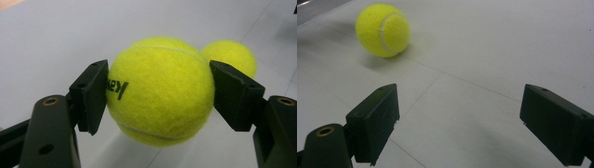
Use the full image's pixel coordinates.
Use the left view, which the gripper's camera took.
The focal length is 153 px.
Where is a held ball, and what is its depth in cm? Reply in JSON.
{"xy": [232, 55], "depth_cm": 15.4}
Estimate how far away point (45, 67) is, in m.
0.193
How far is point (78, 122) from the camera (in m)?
0.082
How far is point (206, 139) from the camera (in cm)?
17.6
